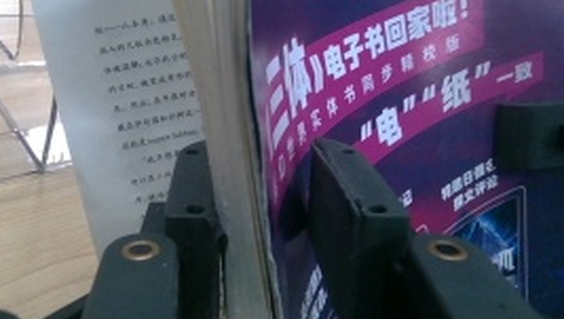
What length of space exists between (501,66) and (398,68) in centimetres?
4.6

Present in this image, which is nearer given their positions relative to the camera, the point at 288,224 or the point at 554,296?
the point at 288,224

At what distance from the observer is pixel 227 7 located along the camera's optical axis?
84 mm

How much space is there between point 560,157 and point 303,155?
12.0 centimetres

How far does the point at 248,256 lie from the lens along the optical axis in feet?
0.301

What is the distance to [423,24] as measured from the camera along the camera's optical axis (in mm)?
149

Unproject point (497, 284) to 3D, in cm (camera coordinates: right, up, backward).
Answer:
(2.9, -1.7, -6.6)

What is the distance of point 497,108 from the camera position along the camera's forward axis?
17.1cm

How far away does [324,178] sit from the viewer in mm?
88

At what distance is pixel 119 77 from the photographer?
5.90 inches

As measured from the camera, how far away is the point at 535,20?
171mm

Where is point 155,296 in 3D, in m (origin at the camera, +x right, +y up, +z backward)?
(-0.017, -0.018, -0.060)

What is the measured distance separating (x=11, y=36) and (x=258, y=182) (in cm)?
31.6

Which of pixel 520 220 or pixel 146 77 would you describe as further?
pixel 520 220

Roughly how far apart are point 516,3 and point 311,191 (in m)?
0.117

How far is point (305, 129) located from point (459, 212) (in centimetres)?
9.2

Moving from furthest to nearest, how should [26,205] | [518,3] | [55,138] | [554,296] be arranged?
[55,138]
[26,205]
[554,296]
[518,3]

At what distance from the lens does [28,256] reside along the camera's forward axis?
21.8cm

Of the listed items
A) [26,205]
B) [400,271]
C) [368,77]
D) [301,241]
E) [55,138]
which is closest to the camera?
[400,271]

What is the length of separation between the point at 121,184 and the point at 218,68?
0.086 metres

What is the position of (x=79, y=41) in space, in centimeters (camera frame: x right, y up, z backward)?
(-6.8, 3.9, -14.4)

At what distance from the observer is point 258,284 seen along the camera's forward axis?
96mm

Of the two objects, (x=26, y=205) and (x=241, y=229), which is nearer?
(x=241, y=229)
